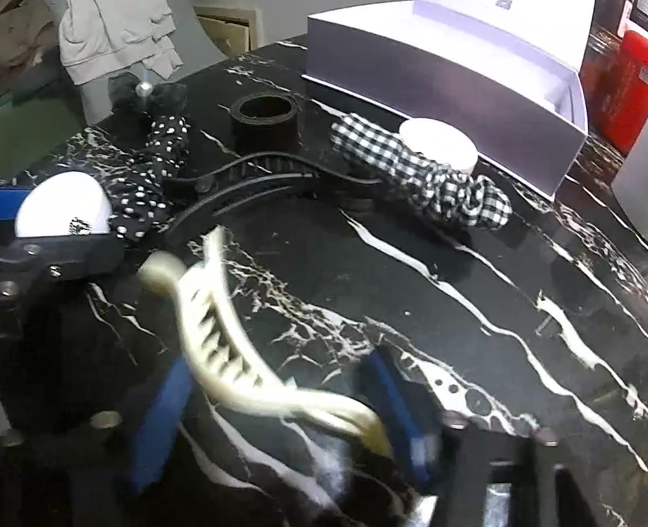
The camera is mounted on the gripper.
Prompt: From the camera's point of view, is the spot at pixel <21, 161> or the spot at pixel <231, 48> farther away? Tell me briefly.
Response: Farther: the spot at pixel <231, 48>

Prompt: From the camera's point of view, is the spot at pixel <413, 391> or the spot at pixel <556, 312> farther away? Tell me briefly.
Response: Farther: the spot at pixel <556, 312>

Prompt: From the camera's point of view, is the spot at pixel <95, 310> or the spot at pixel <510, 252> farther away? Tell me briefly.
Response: Farther: the spot at pixel <510, 252>

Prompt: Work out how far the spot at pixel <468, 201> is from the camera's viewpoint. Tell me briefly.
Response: The spot at pixel <468, 201> sits about 5.6 inches away.

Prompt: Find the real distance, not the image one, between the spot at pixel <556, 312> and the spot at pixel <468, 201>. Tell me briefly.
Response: It comes to 3.1 inches.

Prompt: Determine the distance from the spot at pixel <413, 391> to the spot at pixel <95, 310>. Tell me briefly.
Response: 5.3 inches or so.

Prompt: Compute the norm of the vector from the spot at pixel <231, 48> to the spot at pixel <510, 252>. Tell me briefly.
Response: Roughly 39.8 inches in a straight line.

